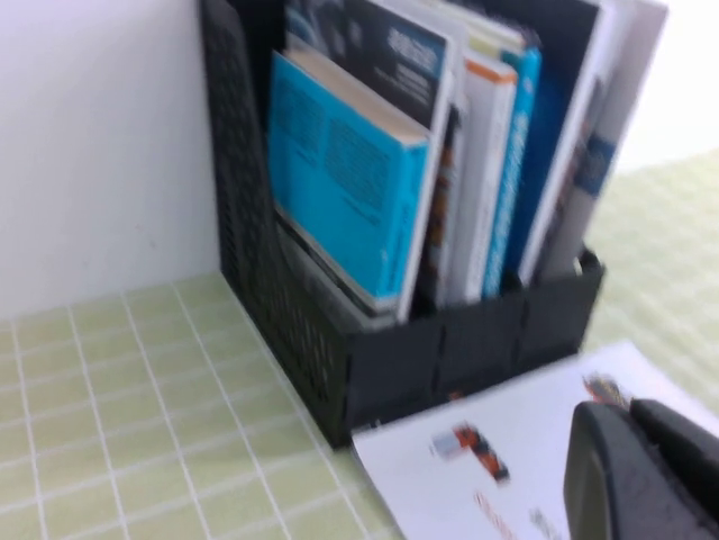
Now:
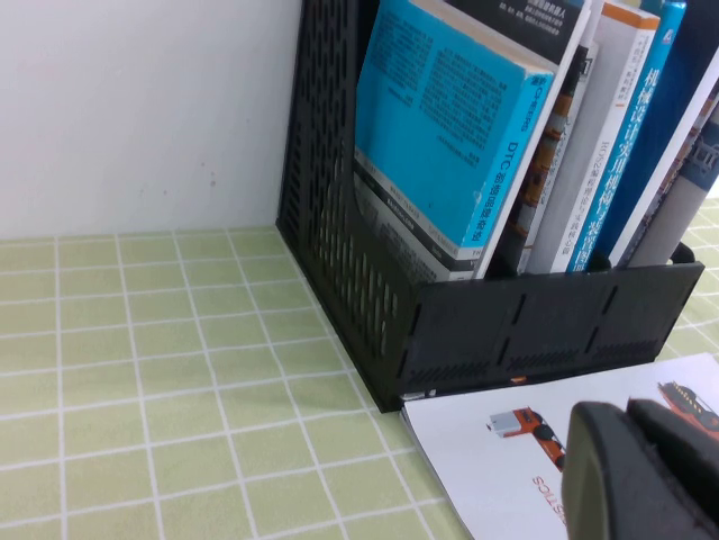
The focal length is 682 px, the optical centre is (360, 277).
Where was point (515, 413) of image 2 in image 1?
[453, 430]
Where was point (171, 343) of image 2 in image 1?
[132, 413]
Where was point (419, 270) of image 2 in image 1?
[347, 318]
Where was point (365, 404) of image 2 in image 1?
[318, 444]
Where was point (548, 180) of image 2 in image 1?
[449, 221]
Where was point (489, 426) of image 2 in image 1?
[431, 449]
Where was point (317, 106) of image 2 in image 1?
[235, 165]
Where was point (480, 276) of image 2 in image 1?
[402, 316]
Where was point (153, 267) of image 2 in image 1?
[107, 336]
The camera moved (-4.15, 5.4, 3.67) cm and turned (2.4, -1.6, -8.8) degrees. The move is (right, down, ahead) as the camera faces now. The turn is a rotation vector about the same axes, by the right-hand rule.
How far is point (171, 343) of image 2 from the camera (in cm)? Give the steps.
Match in image 1: (132, 413)
Lens distortion: small
With the camera's turn undone = (132, 413) rotated by (-2.4, 1.6, 8.8) degrees = (131, 406)
Shift in y = 406 - 343 = 63 px
Pixels from centre = 406 - 277 = 129 px
Depth = (focal length × move down - pixels from centre × move ahead) / shift = (682 × 5.4 - 129 × 3.67) / 63 = (3682.8 - 473.43) / 63 = 3209.37 / 63 = 50.9 cm
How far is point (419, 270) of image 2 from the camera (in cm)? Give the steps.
Match in image 1: (347, 318)
Lens distortion: small
With the camera's turn undone = (347, 318) rotated by (-2.4, 1.6, 8.8) degrees = (358, 346)
Shift in y = 346 - 270 = 76 px
Pixels from centre = 346 - 277 = 69 px
Depth = (focal length × move down - pixels from centre × move ahead) / shift = (682 × 5.4 - 69 × 3.67) / 76 = (3682.8 - 253.23) / 76 = 3429.57 / 76 = 45.1 cm
